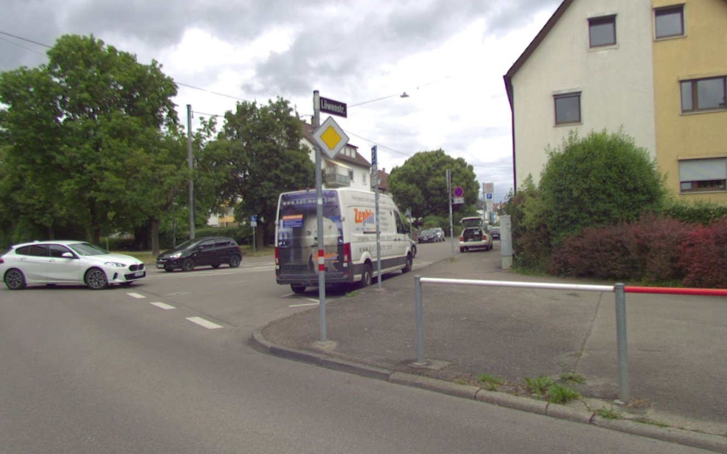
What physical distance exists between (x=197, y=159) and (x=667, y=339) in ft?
105

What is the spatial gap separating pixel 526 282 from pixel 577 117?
13.8 metres

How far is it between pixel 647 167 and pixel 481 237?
774 inches

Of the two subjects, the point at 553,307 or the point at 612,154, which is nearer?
the point at 553,307

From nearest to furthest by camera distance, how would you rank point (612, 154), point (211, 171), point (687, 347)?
point (687, 347), point (612, 154), point (211, 171)

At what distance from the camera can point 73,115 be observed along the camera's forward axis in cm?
3609

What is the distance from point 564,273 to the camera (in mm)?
14110

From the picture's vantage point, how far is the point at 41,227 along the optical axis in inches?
2002

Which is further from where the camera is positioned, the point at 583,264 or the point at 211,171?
the point at 211,171

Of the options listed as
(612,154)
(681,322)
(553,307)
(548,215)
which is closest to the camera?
(681,322)

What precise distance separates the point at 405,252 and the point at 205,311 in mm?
7189

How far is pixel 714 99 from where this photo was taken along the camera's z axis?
22.6 m

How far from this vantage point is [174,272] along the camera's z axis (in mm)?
23338

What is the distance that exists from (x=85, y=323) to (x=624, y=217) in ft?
39.8

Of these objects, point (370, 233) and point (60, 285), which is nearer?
point (370, 233)

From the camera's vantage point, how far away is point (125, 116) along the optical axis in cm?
3793

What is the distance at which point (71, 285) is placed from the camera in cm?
1602

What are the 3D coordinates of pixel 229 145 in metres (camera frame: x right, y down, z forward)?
(-9.19, -5.36, 37.22)

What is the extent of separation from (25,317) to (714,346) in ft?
43.1

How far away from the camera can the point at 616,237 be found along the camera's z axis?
12.4 m

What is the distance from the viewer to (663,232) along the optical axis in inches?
445

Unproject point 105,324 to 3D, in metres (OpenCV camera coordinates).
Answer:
(-5.12, 1.89, 10.72)

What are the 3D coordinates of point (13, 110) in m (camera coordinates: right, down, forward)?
(-22.49, -7.29, 34.93)
